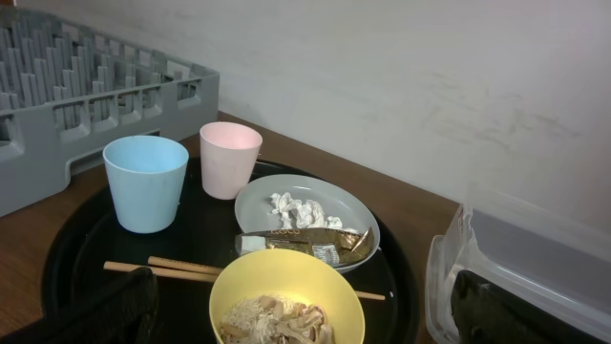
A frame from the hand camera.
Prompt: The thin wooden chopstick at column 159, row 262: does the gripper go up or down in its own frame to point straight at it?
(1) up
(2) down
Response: 2

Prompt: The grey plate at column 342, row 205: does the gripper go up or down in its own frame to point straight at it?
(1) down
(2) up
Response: 1

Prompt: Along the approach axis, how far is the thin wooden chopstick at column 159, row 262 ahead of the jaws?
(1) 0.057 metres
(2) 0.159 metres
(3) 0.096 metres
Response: 2

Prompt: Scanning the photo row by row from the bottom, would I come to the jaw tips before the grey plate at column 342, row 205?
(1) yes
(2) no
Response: 1

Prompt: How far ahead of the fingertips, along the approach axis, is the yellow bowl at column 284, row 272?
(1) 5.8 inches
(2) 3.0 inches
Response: 1

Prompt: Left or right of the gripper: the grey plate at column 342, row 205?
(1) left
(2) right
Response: 2

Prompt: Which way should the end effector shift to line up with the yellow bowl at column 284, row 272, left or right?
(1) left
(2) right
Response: 1

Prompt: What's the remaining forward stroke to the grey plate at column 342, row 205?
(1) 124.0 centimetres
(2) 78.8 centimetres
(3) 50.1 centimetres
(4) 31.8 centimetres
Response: 4

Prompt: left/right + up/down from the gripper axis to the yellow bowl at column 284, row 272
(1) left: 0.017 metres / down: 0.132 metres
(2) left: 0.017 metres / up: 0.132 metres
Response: 1

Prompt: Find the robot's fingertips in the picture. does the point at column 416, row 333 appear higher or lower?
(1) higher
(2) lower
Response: 2

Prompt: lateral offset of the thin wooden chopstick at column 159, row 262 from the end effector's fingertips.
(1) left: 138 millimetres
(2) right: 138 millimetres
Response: 1

